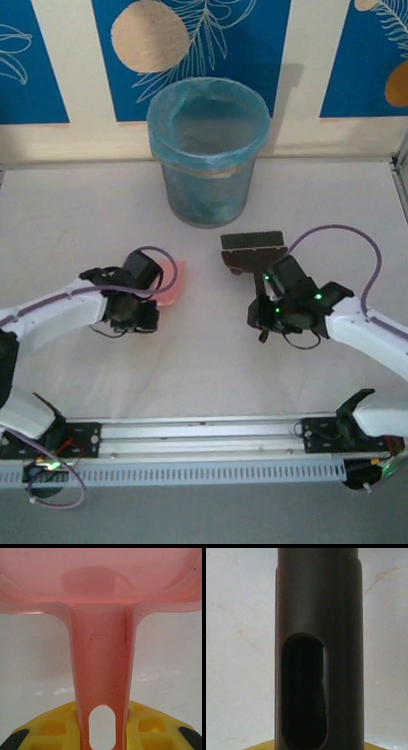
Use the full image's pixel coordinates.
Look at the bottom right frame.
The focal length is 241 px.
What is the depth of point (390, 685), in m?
0.145
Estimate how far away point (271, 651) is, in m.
0.172
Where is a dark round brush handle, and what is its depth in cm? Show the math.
Pixel: (318, 600)
Endpoints: (275, 667), (363, 667)
Apparent size = 363 - 275 = 88 px
Actual size: about 2.1 cm
Distance = focal length * actual size / apparent size = 241 * 2.1 / 88 = 5.8 cm
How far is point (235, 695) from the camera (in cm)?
19.0
